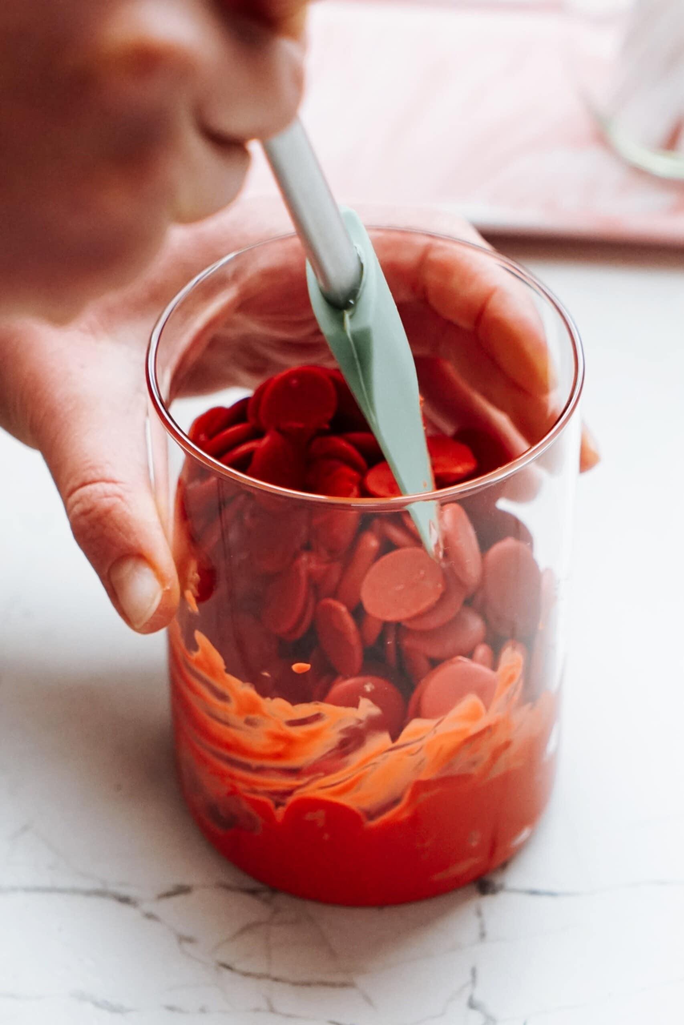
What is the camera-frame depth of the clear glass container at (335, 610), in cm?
50.7
